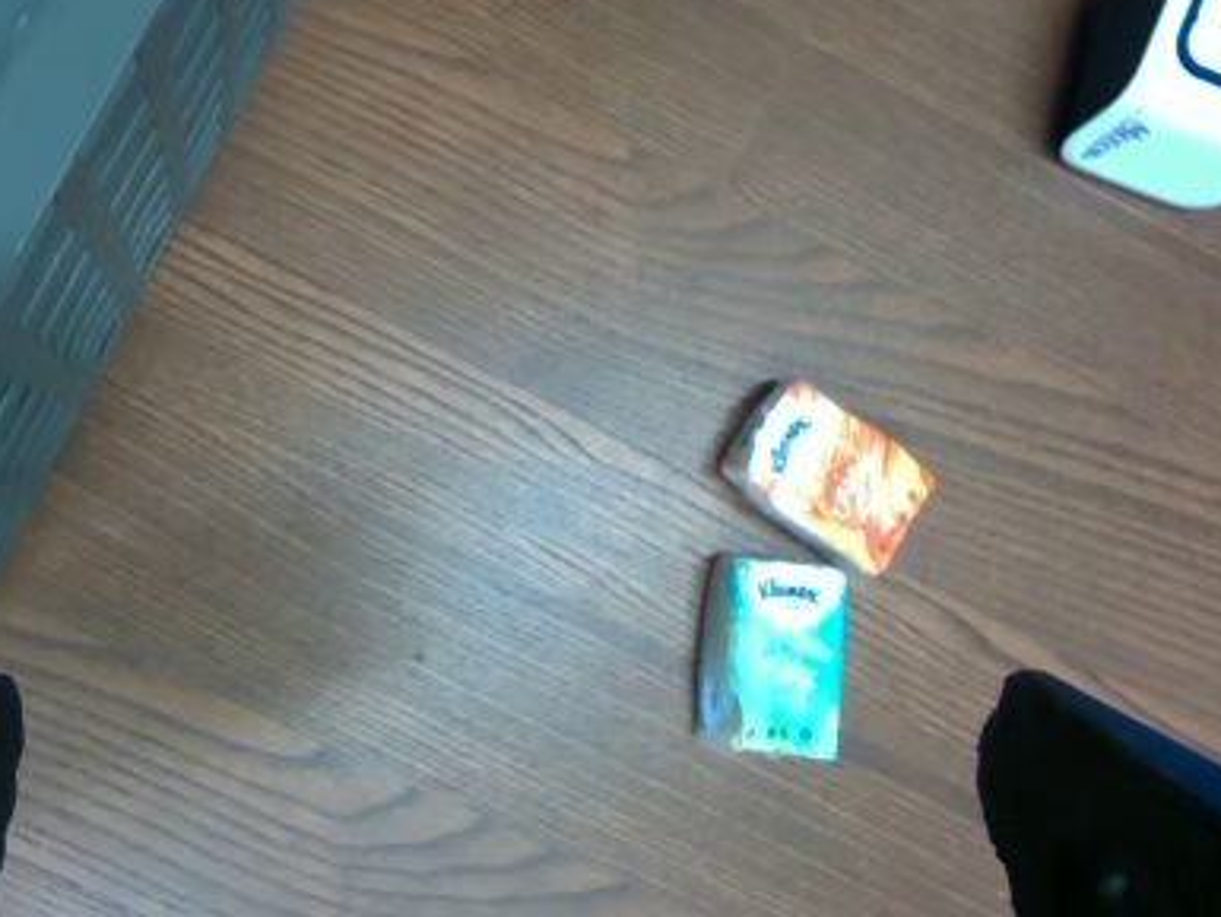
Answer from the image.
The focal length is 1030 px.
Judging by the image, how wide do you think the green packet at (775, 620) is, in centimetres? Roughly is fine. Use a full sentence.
The physical width of the green packet at (775, 620) comes out to 5 cm.
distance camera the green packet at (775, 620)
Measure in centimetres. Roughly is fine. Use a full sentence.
The green packet at (775, 620) has a depth from the camera of 41 cm.
